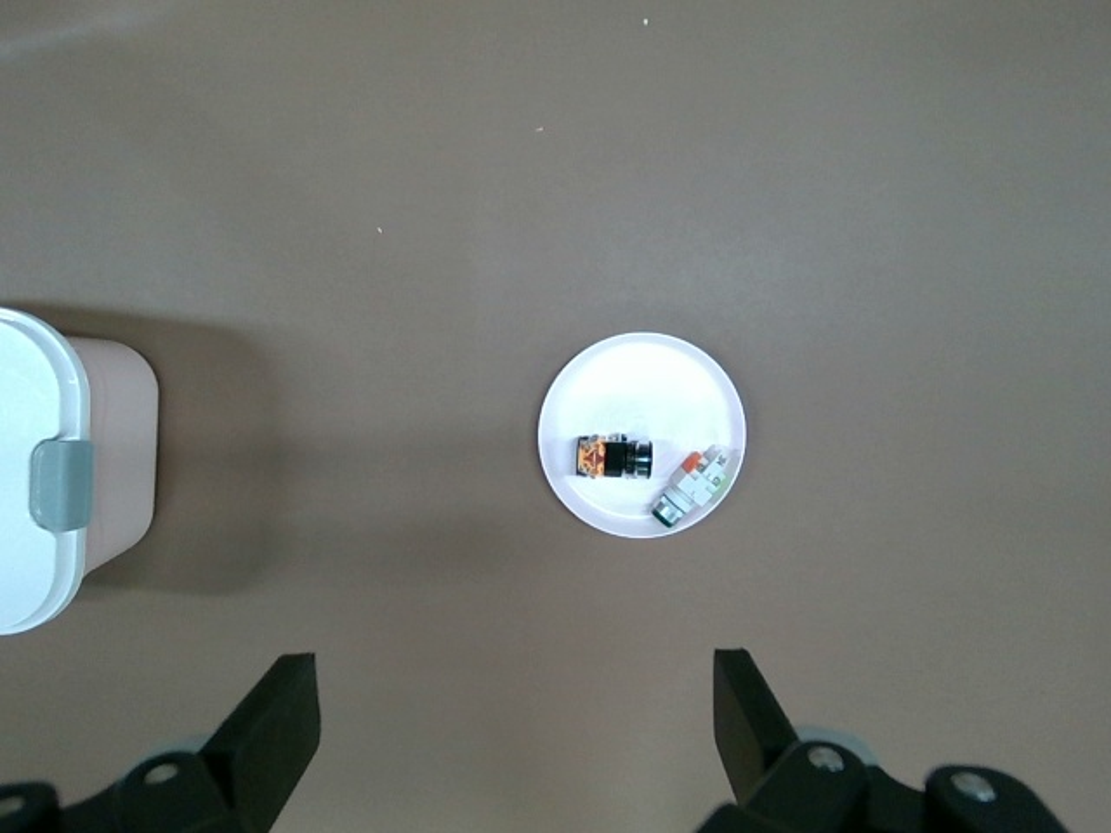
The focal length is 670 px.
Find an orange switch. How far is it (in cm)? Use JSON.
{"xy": [613, 457], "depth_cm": 59.0}
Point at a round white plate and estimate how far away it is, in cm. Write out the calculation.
Pixel: (643, 377)
Opposite edges: (537, 436), (745, 436)
Size in pixels = 745 - 537 = 208 px
True size ~ 18.6 cm
Depth = focal length * true size / size in pixels = 670 * 18.6 / 208 = 59.9 cm
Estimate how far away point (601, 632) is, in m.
0.636
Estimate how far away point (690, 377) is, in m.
0.606
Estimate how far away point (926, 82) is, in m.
0.579
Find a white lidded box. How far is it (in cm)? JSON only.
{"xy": [32, 519], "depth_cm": 47.5}
